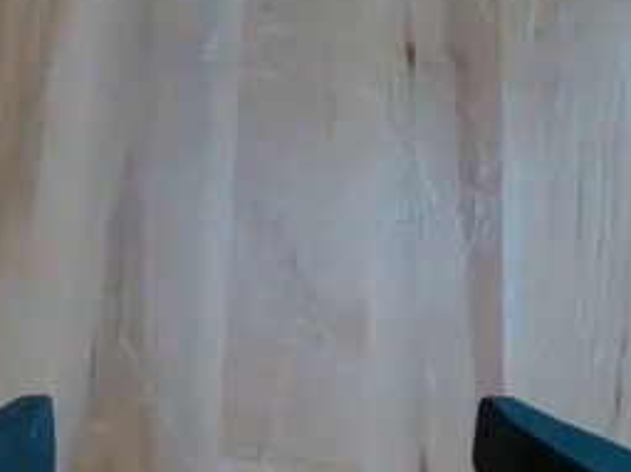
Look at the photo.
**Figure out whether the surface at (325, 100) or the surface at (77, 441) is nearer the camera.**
the surface at (77, 441)

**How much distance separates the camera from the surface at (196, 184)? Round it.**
around 0.25 meters

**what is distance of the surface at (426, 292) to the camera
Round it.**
around 0.26 meters

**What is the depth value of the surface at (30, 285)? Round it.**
around 0.23 meters

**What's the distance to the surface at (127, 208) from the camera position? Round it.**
around 0.24 meters

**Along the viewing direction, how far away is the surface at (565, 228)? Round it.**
around 0.27 meters

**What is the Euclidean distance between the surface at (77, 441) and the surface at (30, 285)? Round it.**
around 0.05 meters

